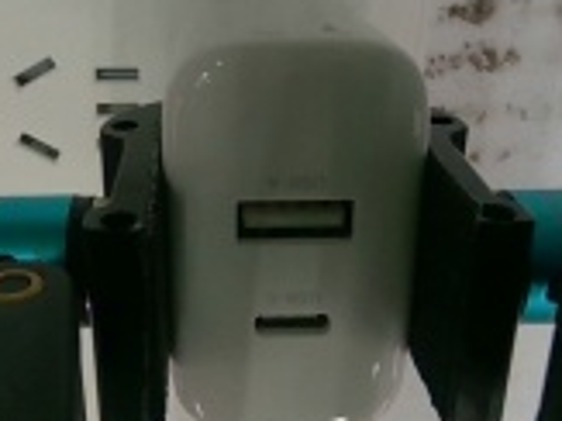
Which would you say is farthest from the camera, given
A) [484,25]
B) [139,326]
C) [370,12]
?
[484,25]

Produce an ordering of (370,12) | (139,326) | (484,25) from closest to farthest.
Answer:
(139,326) → (370,12) → (484,25)

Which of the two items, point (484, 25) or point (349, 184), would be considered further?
point (484, 25)

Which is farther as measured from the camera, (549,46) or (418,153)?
(549,46)

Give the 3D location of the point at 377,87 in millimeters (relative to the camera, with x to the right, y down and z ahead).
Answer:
(11, -15, 90)

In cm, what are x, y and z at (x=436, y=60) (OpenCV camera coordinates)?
(3.4, -3.4, 16.9)

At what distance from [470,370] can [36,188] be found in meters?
0.083

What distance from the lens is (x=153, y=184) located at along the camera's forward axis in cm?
9.1

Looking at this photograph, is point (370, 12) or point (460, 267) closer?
point (460, 267)

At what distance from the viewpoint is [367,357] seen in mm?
102

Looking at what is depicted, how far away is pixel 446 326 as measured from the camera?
0.093 meters

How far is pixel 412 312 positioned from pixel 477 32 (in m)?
0.088

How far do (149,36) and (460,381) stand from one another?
76mm

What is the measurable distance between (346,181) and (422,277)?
0.057 ft

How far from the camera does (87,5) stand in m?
0.124

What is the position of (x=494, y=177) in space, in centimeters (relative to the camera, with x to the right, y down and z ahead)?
(5.0, -0.8, 18.4)

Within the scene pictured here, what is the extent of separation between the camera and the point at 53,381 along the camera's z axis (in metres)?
0.060

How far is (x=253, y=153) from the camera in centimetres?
9.0

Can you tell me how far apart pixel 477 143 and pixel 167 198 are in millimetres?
105

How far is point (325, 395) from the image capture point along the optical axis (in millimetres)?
102

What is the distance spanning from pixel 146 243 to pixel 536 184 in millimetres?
131

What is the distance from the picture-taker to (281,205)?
0.093 metres

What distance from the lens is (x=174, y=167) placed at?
0.092 metres
